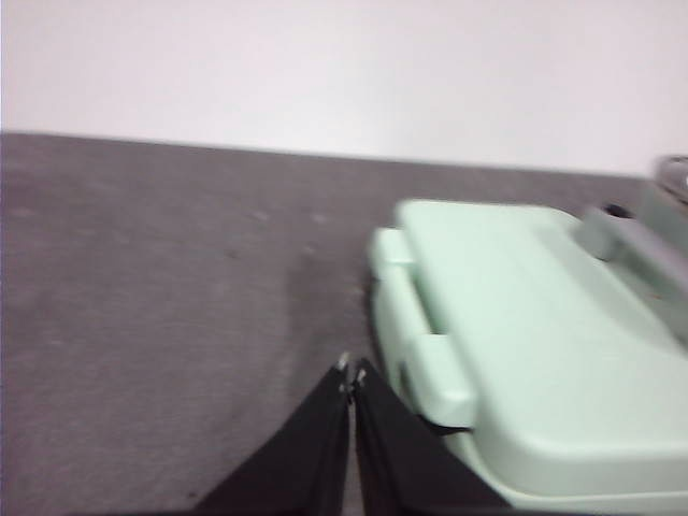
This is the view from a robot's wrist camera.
Which is nearer to us in this shot, point (427, 356) or the grey table at (162, 324)?
=> Point (427, 356) sits closer.
What's the length of the vector from point (353, 321) to the grey table at (162, 324)?
=> About 15.2 cm, straight-line.
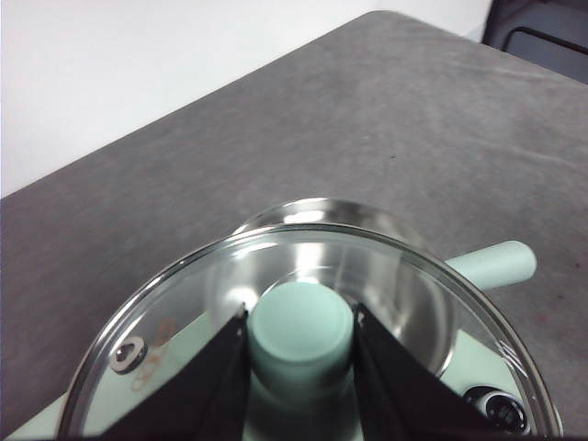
Which is nearer to us in this shot, the mint-green knob at (302, 333) or point (32, 390)?
=> The mint-green knob at (302, 333) sits closer.
What's the length of the vector from the mint-green knob at (302, 333) to point (149, 50)?
=> About 52.6 cm, straight-line.
